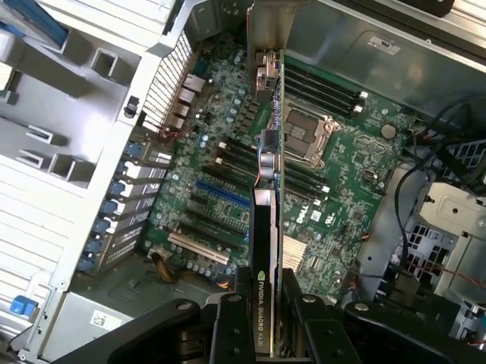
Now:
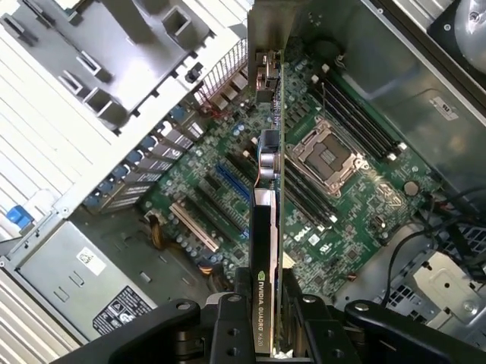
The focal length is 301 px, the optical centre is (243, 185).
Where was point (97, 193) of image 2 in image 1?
[90, 255]
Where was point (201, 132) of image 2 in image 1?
[169, 157]
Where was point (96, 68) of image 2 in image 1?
[48, 136]
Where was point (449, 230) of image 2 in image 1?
[440, 156]
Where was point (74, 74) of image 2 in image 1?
[31, 150]
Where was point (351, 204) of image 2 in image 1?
[337, 168]
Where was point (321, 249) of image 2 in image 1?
[326, 222]
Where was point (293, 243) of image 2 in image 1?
[297, 226]
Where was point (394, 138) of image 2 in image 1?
[353, 90]
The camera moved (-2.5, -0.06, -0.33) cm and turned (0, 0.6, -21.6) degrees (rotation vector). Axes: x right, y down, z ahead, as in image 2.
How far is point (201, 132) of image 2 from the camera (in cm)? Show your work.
Same point in image 1: (169, 157)
Lens distortion: small
Without the rotation = (169, 157) rotated by (0, -0.6, 21.6) degrees = (181, 131)
Disparity in x = 181 - 201 = -20 px
Pixels from centre = 181 - 243 = -62 px
Depth = (focal length · move right - pixels from centre · move ahead) / disparity = (301 · (-2.5) - (-62) · (-0.33)) / (-20) = (-752.5 - 20.46) / (-20) = -772.96 / (-20) = 38.6 cm
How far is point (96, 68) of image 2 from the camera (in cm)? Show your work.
Same point in image 1: (48, 136)
Lens distortion: small
Without the rotation = (48, 136) rotated by (0, -0.6, 21.6) degrees = (76, 66)
Disparity in x = 76 - 96 = -20 px
Pixels from centre = 76 - 243 = -167 px
Depth = (focal length · move right - pixels from centre · move ahead) / disparity = (301 · (-2.5) - (-167) · (-0.33)) / (-20) = (-752.5 - 55.11) / (-20) = -807.61 / (-20) = 40.4 cm
